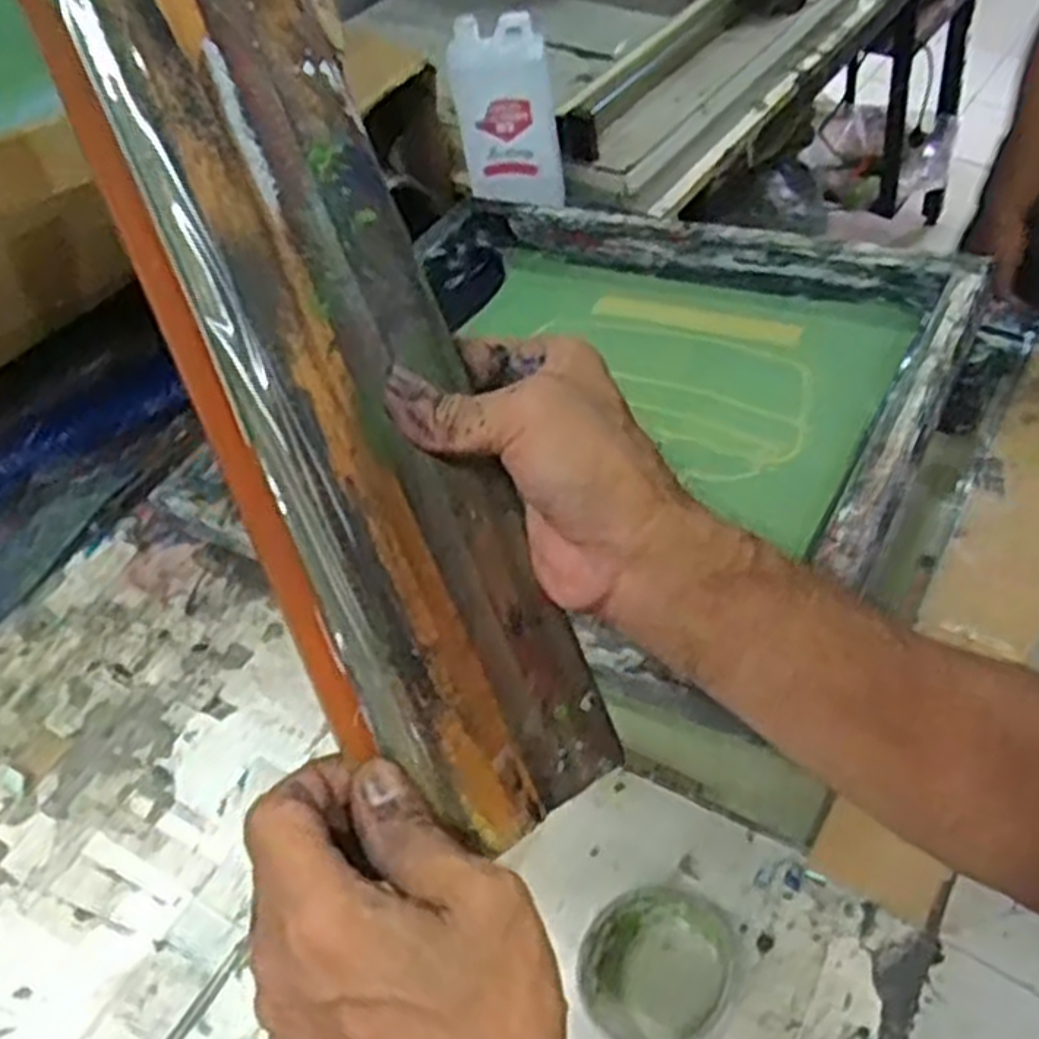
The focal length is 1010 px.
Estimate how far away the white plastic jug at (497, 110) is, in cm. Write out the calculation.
Edge pixels: (502, 13), (529, 205)
Actual size: about 19.9 cm
Size in the image = sqrt((529 - 502)^2 + (205 - 13)^2) = 194 px
Depth = focal length * actual size / size in the image = 1010 * 19.9 / 194 = 103.6 cm
